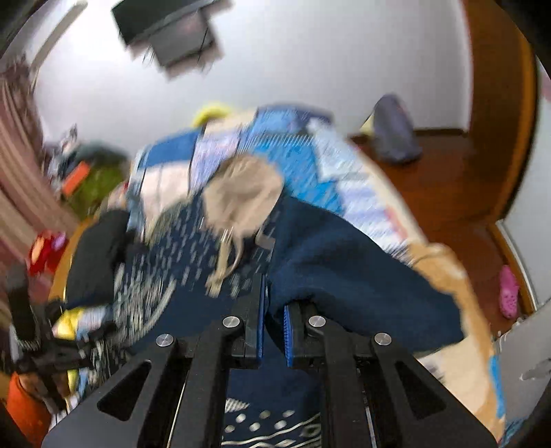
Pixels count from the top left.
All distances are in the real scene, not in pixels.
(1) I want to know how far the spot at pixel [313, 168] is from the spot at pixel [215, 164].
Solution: 12.0 inches
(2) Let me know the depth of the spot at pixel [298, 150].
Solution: 21.0 inches
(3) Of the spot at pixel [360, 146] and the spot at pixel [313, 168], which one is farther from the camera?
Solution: The spot at pixel [360, 146]
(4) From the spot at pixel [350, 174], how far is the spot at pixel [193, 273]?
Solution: 16.1 inches
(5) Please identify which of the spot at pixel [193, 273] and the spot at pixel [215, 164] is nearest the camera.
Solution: The spot at pixel [193, 273]
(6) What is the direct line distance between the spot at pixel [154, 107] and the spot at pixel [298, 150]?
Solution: 49.7 inches
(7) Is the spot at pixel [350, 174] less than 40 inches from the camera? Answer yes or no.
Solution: Yes
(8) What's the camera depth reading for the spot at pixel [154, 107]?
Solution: 45.8 inches
